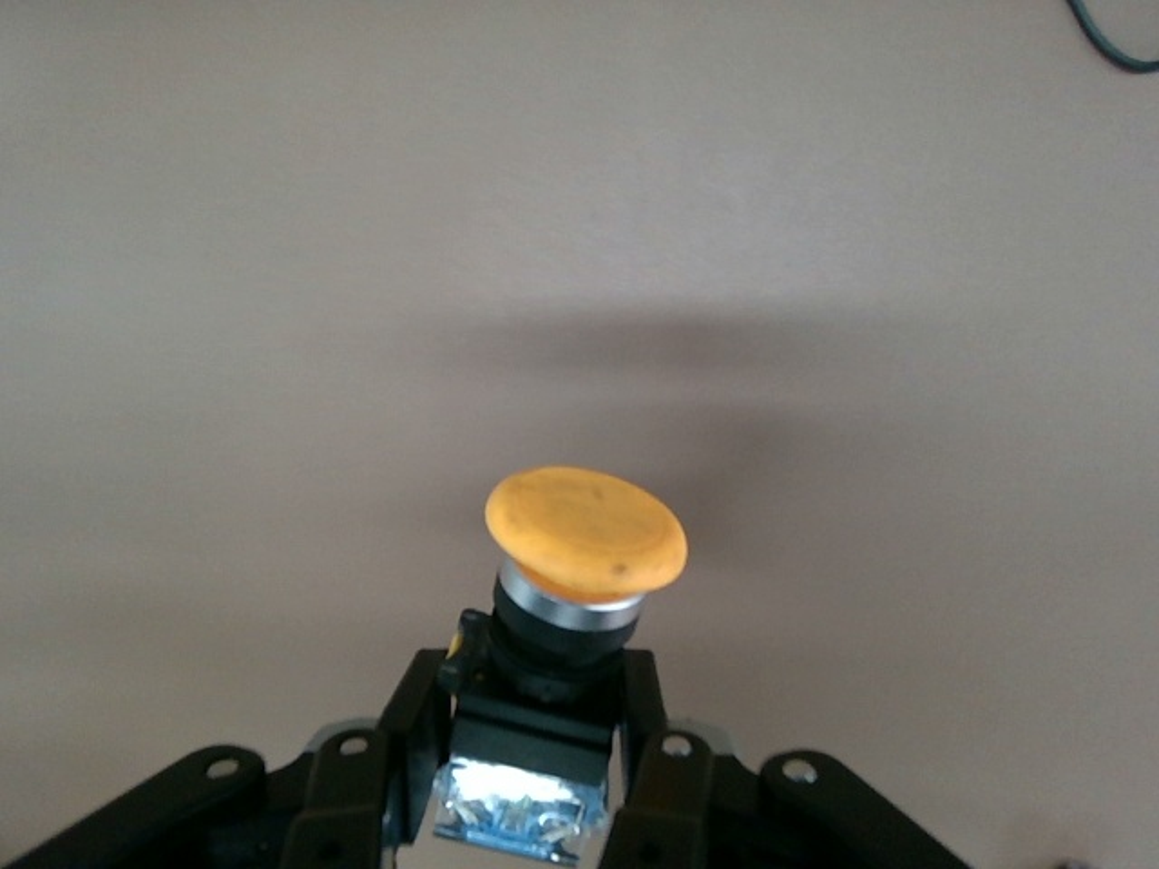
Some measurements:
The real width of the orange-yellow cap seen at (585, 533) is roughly 3.7 centimetres.
